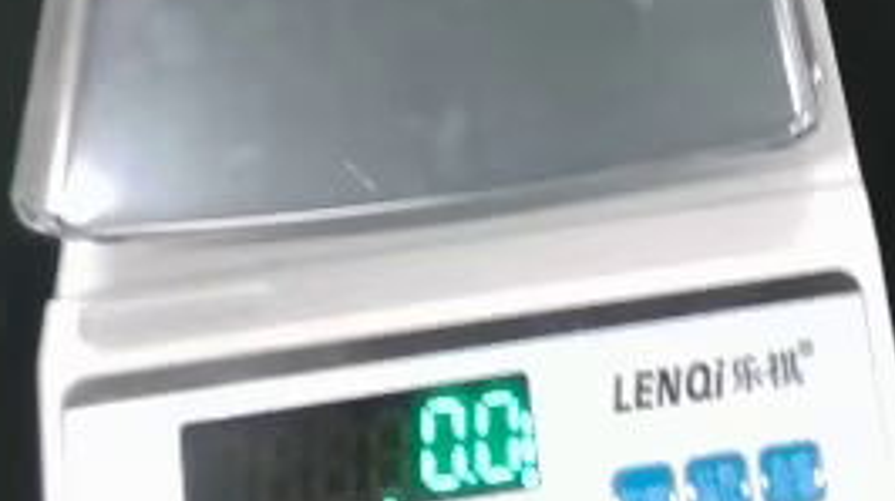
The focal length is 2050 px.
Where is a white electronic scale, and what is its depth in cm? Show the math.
Location: (472, 334)
Edges: (62, 264), (854, 144)
Apparent span = √((854 - 62)² + (264 - 144)²) = 801 px
True span ≈ 18.3 cm
Distance from the camera = focal length · true span / apparent span = 2050 · 18.3 / 801 = 46.8 cm
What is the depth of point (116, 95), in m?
0.49
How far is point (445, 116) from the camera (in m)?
0.48
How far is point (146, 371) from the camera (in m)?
0.46
